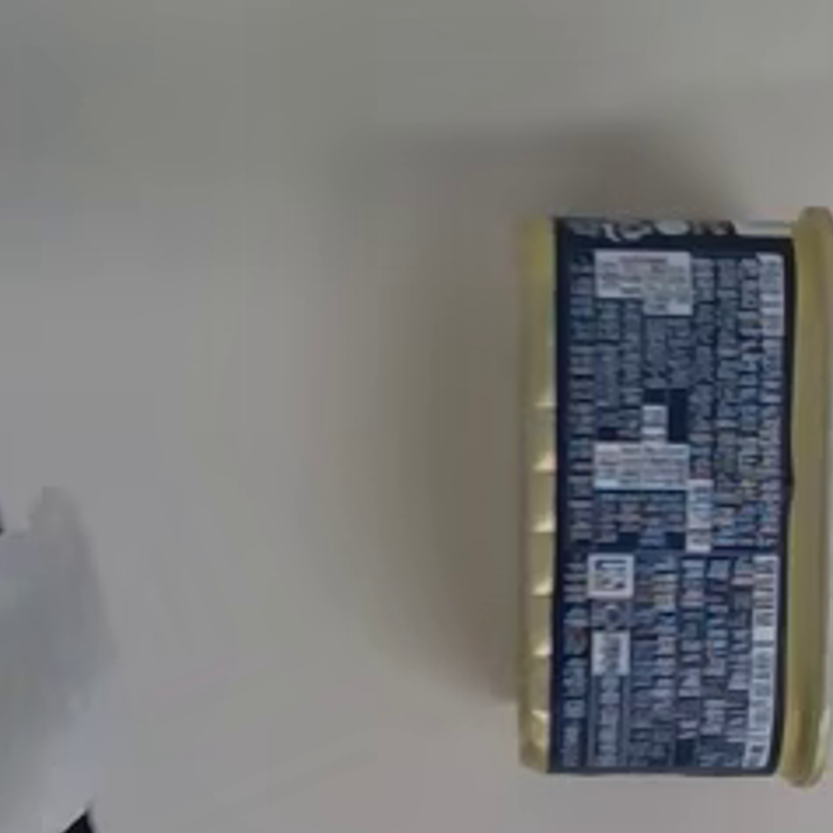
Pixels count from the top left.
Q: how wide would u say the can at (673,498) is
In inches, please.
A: I'd estimate 1.9 in.
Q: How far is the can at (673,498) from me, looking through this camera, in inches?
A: Maybe 8.5 in.
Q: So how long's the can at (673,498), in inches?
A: Around 3.5 in, longest side.
